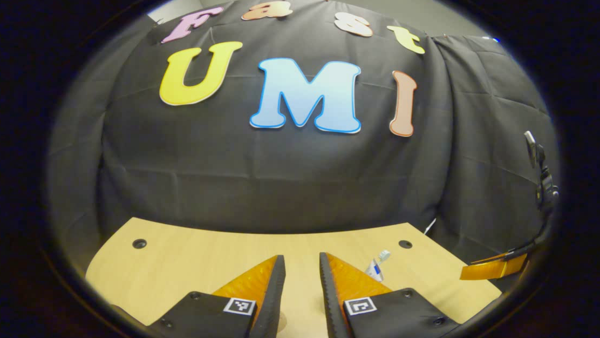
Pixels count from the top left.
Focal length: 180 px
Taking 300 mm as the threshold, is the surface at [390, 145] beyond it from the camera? yes
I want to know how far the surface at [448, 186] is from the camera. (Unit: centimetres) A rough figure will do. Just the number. 68
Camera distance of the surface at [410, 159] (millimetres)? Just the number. 679
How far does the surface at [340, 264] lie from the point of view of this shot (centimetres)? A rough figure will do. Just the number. 11
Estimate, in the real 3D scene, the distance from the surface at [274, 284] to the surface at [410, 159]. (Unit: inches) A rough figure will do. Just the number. 32
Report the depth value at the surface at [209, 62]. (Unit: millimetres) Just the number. 493
